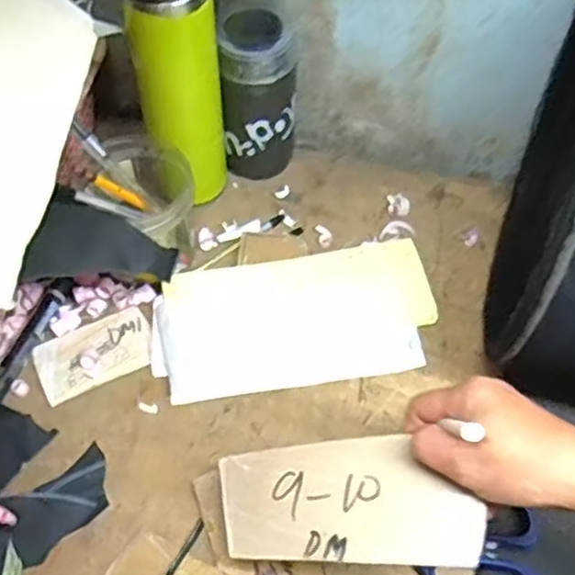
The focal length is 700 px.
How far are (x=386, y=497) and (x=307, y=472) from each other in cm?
5.3

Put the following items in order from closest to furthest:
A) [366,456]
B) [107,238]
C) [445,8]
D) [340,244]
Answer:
1. [366,456]
2. [107,238]
3. [445,8]
4. [340,244]

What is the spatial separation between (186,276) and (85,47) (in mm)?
205

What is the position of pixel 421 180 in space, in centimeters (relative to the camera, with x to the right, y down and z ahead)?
(12.2, -9.5, 65.8)

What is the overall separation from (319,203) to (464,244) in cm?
13.3

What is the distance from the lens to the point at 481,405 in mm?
361

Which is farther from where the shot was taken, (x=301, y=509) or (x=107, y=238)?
(x=107, y=238)

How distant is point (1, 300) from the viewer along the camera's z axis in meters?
0.420

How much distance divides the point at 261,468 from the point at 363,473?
2.80 inches

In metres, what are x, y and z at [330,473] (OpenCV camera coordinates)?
(0.026, 0.111, 0.407)

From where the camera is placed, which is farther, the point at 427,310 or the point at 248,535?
the point at 427,310

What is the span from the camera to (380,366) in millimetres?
551

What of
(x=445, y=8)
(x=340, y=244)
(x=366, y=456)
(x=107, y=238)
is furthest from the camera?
(x=340, y=244)

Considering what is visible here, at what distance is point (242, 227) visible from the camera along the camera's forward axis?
0.613 metres

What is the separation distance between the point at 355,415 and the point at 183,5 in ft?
1.026

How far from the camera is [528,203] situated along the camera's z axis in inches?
23.64

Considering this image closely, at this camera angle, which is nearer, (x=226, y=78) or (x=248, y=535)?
(x=248, y=535)

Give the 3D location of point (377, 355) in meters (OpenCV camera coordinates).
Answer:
(0.072, 0.054, 0.556)

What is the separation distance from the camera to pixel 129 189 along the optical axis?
57.5 cm

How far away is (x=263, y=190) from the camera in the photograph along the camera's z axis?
2.150 ft

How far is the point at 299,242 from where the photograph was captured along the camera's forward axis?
610mm

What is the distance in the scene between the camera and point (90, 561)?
0.459 m

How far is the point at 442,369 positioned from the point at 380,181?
197mm
